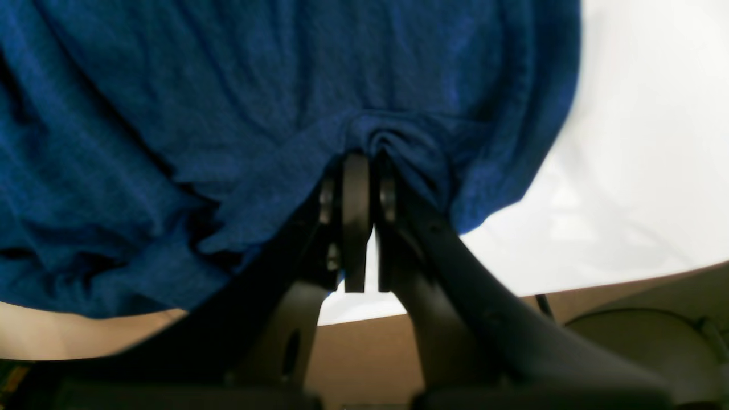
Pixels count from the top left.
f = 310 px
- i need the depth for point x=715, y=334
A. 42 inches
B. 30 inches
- A
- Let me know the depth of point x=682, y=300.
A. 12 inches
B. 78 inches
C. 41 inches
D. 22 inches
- C
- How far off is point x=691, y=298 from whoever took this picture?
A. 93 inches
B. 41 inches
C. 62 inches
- B
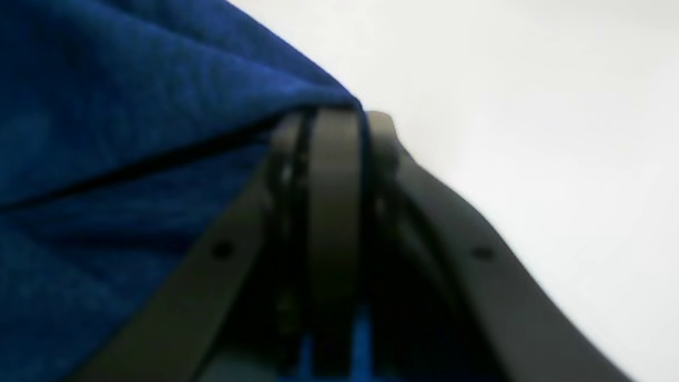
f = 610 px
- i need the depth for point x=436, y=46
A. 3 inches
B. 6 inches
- B
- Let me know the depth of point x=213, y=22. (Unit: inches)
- 5 inches
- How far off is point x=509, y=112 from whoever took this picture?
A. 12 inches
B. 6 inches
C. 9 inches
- B
